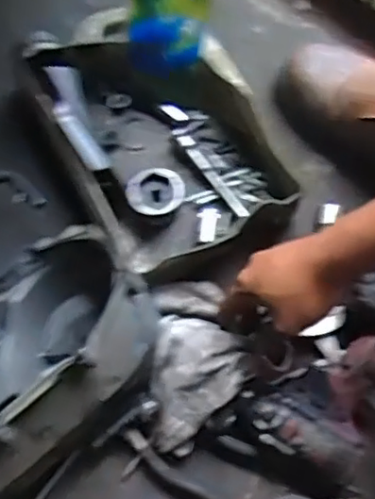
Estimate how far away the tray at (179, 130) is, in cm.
71.1
